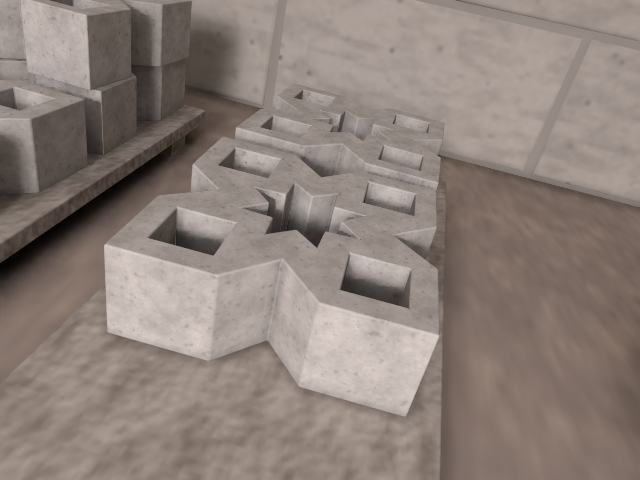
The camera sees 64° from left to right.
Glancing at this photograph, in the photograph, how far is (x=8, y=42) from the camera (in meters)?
0.52

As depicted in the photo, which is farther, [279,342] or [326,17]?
[326,17]

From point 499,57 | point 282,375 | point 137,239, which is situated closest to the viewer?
point 137,239

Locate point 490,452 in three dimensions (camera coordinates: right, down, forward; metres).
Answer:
(0.119, 0.148, 0.356)

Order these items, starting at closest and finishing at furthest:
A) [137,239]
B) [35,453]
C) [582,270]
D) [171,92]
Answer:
[35,453] → [137,239] → [582,270] → [171,92]

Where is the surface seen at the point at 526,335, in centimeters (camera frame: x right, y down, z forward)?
(19.3, 8.9, 47.7)

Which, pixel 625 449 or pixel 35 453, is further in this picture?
pixel 625 449

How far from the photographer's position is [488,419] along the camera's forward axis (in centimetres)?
38.1

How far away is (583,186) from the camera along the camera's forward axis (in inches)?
32.39

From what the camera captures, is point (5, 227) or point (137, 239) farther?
point (5, 227)

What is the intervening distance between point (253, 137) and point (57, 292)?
0.710ft

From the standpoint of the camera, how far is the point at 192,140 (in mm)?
710

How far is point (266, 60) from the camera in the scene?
32.93 inches

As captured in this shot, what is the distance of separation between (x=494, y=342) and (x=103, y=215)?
1.300ft

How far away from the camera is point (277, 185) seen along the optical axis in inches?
15.64

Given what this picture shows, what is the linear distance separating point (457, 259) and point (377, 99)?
36.4cm

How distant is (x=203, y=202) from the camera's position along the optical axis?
13.92 inches

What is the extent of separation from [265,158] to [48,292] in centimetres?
20.6

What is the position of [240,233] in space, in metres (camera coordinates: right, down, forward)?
(-0.051, -0.004, 0.329)

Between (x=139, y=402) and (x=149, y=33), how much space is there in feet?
1.45

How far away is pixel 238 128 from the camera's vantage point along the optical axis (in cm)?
48.4

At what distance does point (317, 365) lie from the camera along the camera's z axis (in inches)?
12.11

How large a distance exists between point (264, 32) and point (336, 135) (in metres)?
0.39
